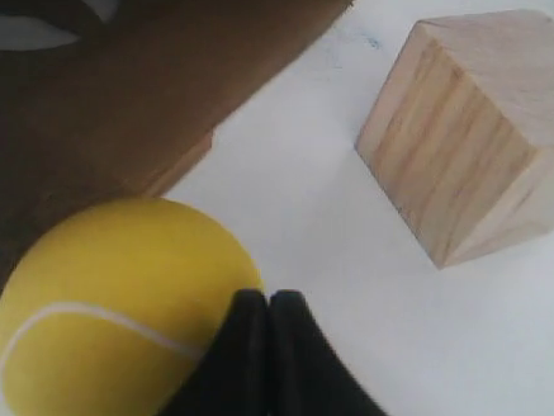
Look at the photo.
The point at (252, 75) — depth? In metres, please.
0.25 m.
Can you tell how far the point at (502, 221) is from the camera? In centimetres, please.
21 cm.
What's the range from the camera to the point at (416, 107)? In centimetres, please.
21 cm.
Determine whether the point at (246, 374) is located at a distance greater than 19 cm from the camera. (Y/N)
N.
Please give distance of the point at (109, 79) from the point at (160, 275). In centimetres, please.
13 cm.
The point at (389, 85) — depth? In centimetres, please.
22 cm.
